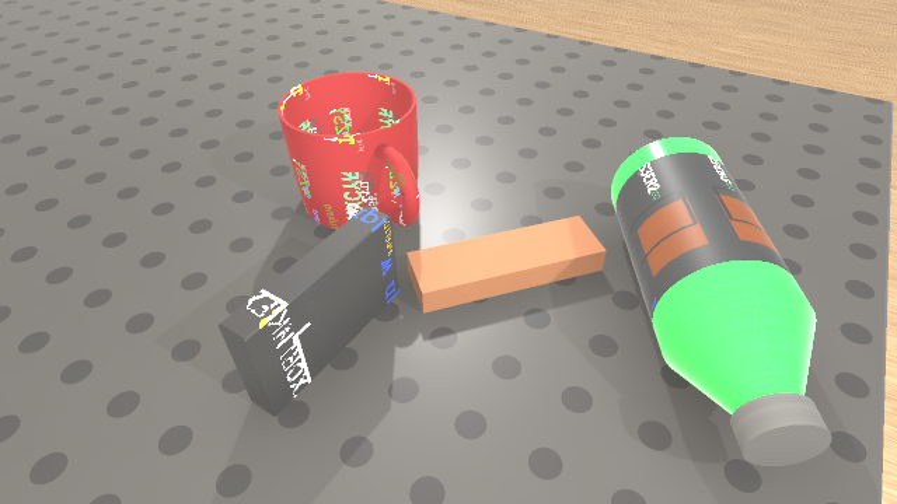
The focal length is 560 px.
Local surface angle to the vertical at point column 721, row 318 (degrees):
45 degrees
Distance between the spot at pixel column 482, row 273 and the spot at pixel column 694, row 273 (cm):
10 centimeters
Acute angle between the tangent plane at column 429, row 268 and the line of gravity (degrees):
90 degrees
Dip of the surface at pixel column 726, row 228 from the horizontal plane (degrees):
2 degrees
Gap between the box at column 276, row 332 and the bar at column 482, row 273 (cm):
1 centimeter
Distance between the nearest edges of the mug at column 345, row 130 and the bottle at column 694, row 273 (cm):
11 centimeters
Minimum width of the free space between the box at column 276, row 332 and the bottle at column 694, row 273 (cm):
12 centimeters
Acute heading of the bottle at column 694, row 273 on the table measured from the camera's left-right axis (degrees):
89 degrees
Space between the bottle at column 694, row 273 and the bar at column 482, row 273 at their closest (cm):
1 centimeter
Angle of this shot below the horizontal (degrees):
42 degrees
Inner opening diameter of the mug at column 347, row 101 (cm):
8 centimeters
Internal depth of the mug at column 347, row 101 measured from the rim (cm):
6 centimeters
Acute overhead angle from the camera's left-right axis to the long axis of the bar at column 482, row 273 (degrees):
17 degrees
